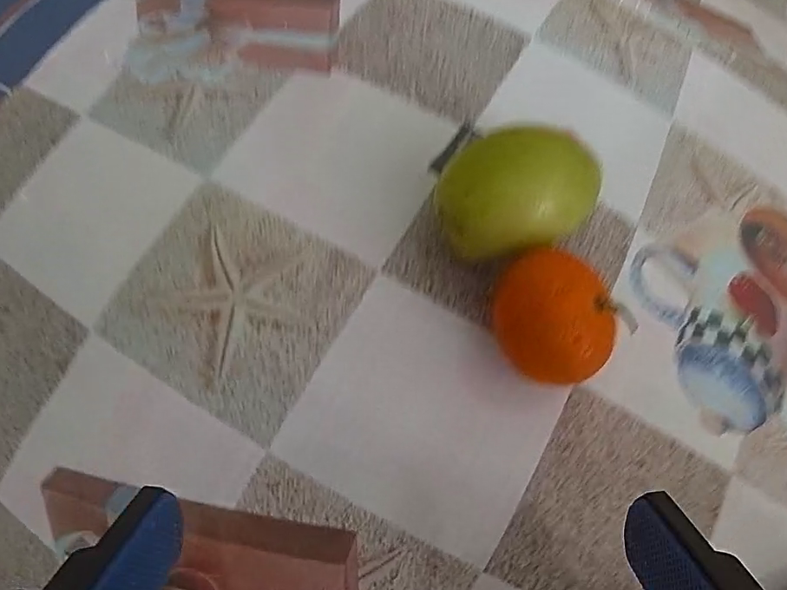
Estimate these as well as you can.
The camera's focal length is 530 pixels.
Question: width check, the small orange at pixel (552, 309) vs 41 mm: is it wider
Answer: No.

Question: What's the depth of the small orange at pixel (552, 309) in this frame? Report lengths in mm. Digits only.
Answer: 123

